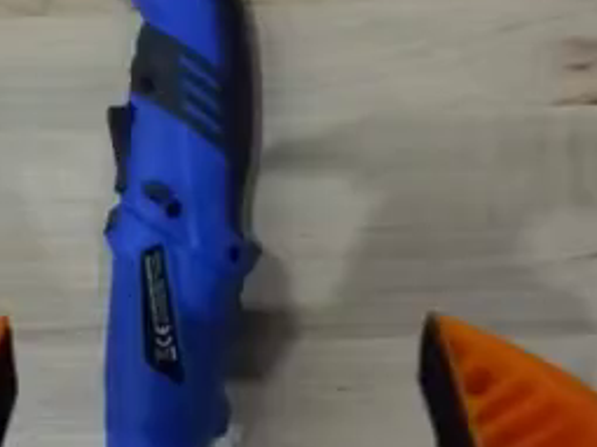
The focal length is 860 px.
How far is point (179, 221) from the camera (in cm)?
31.7
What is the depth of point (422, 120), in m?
0.347
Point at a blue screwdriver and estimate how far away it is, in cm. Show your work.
Pixel: (183, 249)
Edges: (113, 253), (258, 253)
Apparent size = 258 - 113 = 145 px
Real size ≈ 5.6 cm
Depth = focal length · real size / apparent size = 860 · 5.6 / 145 = 33.2 cm
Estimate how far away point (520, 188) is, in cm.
34.5
